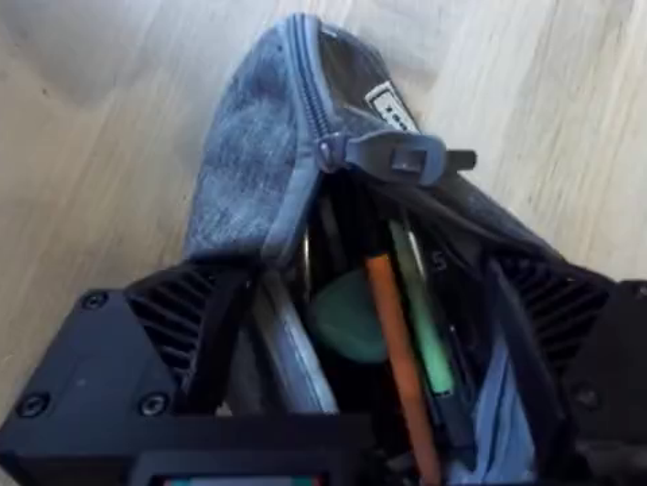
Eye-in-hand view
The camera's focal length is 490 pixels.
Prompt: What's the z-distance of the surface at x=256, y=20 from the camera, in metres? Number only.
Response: 0.25

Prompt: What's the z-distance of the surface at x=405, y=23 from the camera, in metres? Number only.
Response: 0.25

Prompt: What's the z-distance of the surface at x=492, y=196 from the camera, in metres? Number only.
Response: 0.25

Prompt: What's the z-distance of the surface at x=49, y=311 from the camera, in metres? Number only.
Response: 0.23

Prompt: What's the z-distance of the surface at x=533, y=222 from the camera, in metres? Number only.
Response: 0.25

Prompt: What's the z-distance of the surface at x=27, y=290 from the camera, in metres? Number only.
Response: 0.23

